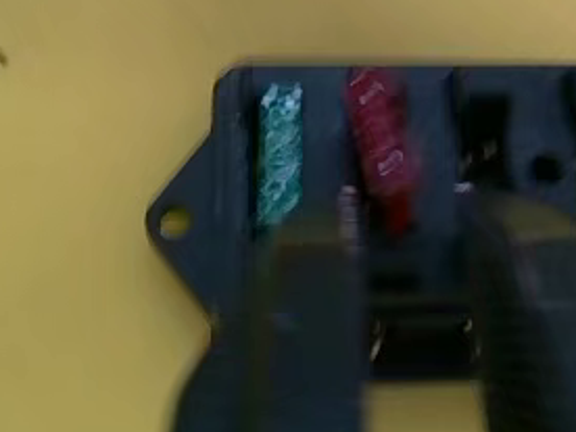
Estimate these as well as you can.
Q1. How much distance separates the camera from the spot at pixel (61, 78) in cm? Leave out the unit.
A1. 14.3

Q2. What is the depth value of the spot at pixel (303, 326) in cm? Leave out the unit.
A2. 6.8

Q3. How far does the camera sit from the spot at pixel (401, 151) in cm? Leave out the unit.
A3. 11.8

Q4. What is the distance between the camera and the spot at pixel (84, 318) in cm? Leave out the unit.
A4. 13.1

